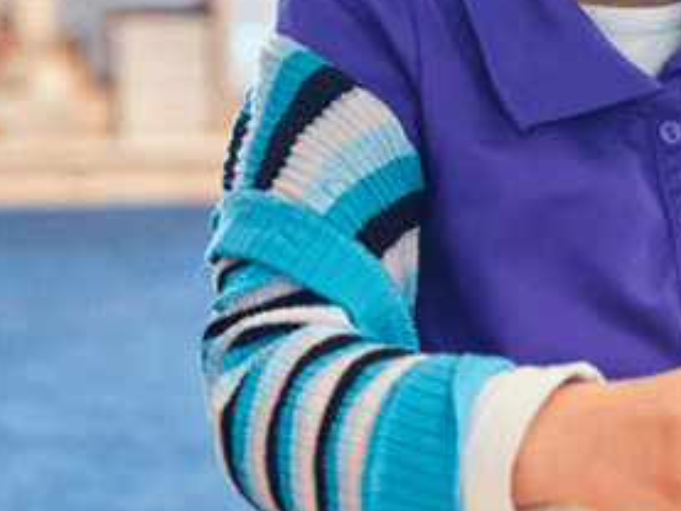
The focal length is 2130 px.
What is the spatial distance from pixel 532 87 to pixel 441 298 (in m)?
0.10

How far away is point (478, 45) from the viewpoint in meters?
0.90

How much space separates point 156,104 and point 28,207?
30cm

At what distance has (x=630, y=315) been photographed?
0.89 m

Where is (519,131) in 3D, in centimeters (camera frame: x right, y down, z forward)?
(8, -5, 89)

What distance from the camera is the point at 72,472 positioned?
2.28m

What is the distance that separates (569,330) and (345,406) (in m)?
0.18

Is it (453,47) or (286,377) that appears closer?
(286,377)

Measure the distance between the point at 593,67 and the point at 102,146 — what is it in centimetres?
303

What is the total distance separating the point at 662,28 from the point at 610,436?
1.07 feet

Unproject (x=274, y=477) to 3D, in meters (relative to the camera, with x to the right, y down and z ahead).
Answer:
(-0.02, 0.08, 0.75)

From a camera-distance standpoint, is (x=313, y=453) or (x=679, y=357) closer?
(x=313, y=453)

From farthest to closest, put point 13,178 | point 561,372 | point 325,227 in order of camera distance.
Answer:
point 13,178
point 325,227
point 561,372

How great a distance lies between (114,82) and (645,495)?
3.39 metres

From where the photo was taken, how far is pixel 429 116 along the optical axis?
879mm

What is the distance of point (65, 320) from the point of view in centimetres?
295

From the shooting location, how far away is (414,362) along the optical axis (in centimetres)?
72

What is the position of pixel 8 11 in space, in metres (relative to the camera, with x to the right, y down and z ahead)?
(-0.64, -0.47, 4.15)

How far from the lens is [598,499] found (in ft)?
2.16

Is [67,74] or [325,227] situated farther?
[67,74]

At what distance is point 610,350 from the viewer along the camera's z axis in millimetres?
883

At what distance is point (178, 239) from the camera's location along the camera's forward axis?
3.52 m

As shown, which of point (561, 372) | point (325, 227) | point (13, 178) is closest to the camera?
point (561, 372)
